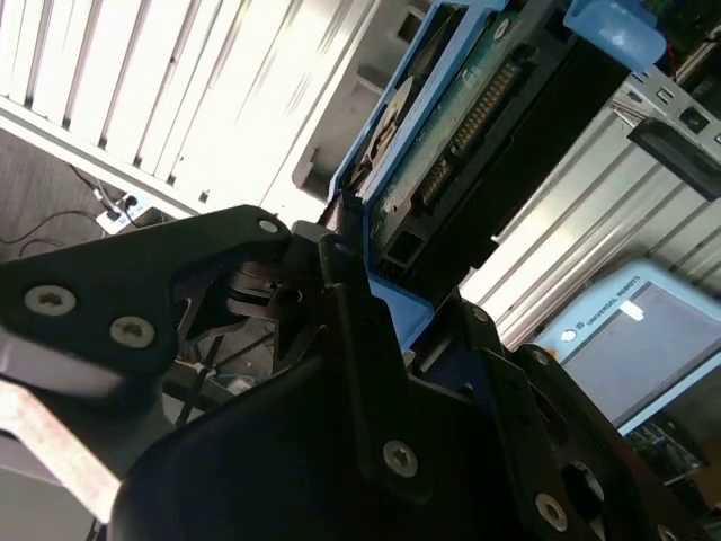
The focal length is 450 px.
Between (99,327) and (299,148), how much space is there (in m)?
0.439

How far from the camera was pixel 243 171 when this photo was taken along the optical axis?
0.499 meters

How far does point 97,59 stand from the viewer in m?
0.442

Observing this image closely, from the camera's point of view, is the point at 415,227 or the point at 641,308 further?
the point at 641,308

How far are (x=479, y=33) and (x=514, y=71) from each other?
3.1 centimetres

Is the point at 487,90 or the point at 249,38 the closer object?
the point at 487,90

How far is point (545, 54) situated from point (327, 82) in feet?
1.232

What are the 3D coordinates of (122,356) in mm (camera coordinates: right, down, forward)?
(-34, 13, 64)

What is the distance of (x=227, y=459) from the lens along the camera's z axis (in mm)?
60

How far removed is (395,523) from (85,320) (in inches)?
2.10

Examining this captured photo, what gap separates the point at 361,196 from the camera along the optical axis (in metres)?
0.167

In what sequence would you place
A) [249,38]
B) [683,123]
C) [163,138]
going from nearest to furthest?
1. [683,123]
2. [249,38]
3. [163,138]

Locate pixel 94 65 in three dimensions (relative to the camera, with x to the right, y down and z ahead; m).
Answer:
(-0.266, -0.204, 0.445)

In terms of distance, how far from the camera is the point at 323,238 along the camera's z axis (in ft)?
0.387

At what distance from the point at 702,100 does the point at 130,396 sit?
1.728 ft

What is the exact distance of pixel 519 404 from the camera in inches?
3.54

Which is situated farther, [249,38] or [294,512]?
[249,38]

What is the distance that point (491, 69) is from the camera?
0.360ft

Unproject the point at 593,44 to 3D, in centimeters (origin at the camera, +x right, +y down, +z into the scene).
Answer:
(5.1, -4.9, 9.6)

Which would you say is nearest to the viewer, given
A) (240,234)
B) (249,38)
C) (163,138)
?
(240,234)

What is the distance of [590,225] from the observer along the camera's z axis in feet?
1.686

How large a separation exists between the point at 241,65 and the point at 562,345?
490 millimetres

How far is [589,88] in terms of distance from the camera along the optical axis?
10.2 centimetres
